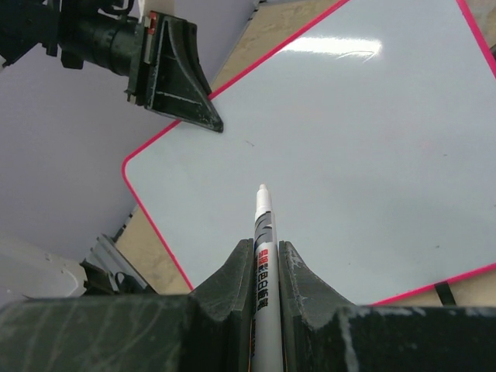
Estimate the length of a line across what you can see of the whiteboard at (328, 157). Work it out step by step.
Physical span ≈ 29.1 cm
Endpoints: (275, 50), (398, 296)
Span in pixels = √((398 - 275)² + (296 - 50)²) = 275 px
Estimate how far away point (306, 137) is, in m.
0.342
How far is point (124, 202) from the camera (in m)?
0.844
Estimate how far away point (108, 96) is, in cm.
75.0
